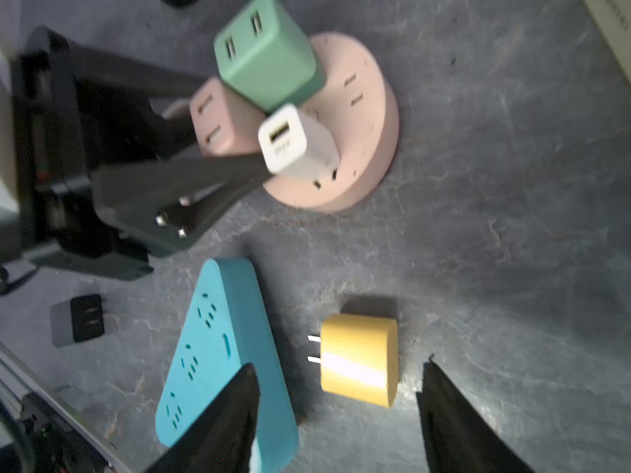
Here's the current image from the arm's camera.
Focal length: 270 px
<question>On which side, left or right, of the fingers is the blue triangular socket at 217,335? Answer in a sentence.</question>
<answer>With the gripper as reference, the blue triangular socket at 217,335 sits to the left.</answer>
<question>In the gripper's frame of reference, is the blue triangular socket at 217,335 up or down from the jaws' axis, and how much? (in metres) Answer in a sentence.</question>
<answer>The gripper's vertical error to the blue triangular socket at 217,335, expressed in its own frame, is 0.054 metres down.</answer>
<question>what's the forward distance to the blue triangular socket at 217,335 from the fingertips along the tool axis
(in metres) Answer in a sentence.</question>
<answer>Counting only the direction the gripper points, the blue triangular socket at 217,335 is ahead of the jaw tips by 0.069 metres.</answer>
